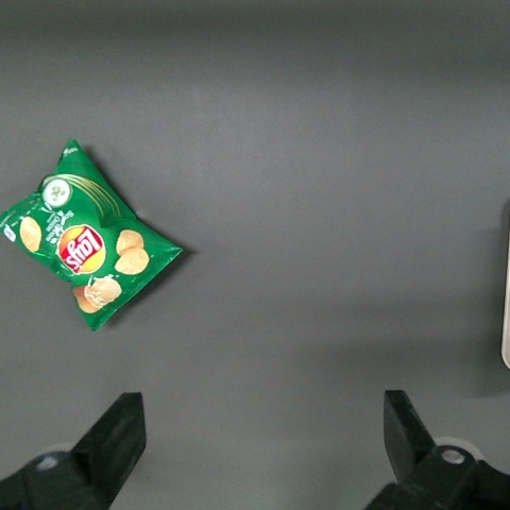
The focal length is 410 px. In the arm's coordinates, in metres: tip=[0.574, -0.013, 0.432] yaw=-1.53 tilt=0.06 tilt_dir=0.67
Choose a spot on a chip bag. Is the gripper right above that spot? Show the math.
Chip bag: pixel (83, 237)
Spot straight below the gripper: (291, 263)
Offset right in the picture ≈ -0.247 m
Offset up in the picture ≈ 0.043 m
Picture right, in the arm's axes = (cos(yaw), sin(yaw)) = (cos(-1.53), sin(-1.53)) = (0.041, -0.999)
Picture up, in the arm's axes = (-sin(yaw), cos(yaw)) = (0.999, 0.041)
Move = offset right × picture right + offset up × picture up = -0.247 × (0.041, -0.999) + 0.043 × (0.999, 0.041) = (0.033, 0.249) m
Target = tip + move = (0.574, -0.013) + (0.033, 0.249) = (0.607, 0.236) m
Distance to move = √(0.033² + 0.249²) = 0.251 m
Lined up (within 0.02 m)? 0.251 ≥ 0.02, so no
